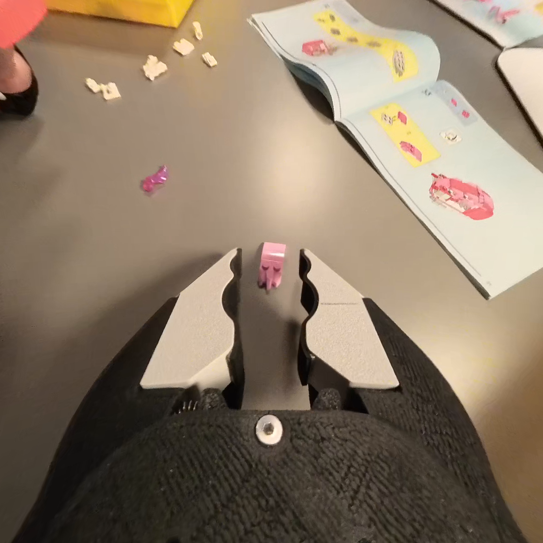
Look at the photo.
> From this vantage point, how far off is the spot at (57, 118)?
~8.5 inches
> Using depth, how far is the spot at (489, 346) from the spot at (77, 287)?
~11.1 inches
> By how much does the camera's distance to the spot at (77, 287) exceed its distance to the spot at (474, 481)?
~4.5 inches
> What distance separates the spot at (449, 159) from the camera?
~7.9 inches
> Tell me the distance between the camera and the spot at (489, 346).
~5.9 inches
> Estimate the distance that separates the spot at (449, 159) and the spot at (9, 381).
~14.3 inches
